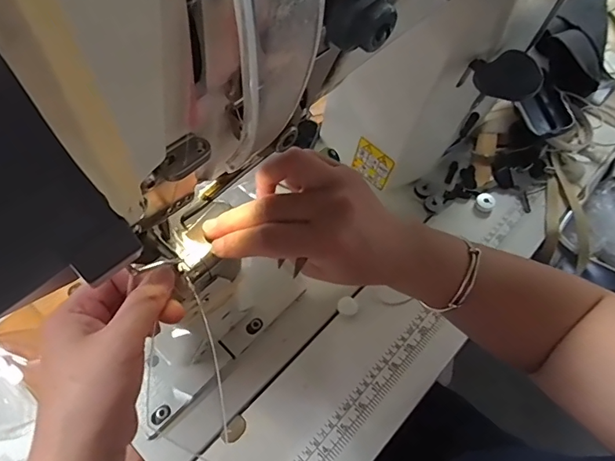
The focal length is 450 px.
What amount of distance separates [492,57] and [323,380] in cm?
32.5

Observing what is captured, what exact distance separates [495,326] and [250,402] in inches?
8.99

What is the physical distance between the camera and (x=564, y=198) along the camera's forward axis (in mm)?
547

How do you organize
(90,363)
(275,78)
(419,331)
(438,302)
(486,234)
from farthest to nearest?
(486,234) > (419,331) > (438,302) > (90,363) > (275,78)

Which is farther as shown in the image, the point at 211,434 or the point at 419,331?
the point at 419,331

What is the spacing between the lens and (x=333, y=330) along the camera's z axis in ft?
1.52

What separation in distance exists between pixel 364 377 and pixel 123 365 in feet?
0.84

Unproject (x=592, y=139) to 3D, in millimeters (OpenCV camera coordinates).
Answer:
(372, -118, 594)

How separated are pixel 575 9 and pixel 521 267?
42.2cm

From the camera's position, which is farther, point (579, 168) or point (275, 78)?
point (579, 168)

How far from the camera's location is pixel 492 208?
0.54 meters

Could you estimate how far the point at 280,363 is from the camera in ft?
1.45

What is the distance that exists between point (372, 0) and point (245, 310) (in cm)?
35.7

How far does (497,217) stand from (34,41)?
523 mm

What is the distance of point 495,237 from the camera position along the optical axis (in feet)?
1.72

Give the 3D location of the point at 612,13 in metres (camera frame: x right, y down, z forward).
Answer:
(0.453, -0.322, 0.675)

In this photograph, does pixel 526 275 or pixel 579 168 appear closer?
pixel 526 275

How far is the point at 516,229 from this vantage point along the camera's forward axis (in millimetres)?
527

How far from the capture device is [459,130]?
0.52 meters

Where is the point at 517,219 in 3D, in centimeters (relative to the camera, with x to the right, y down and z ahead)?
(24.6, -1.3, 53.2)

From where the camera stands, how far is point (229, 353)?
0.43 meters

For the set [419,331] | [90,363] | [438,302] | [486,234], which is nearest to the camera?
[90,363]

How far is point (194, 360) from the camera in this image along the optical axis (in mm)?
427
